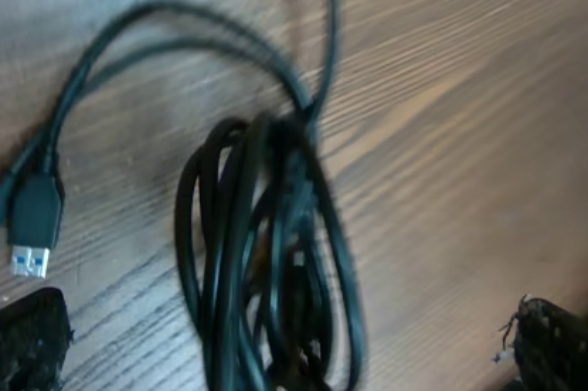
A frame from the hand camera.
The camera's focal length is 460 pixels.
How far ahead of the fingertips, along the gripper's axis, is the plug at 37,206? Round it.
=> 0.07 metres.
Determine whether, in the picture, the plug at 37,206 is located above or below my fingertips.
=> Above.
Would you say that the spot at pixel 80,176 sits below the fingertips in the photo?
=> No.
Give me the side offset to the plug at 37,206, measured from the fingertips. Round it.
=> Left 0.09 metres.
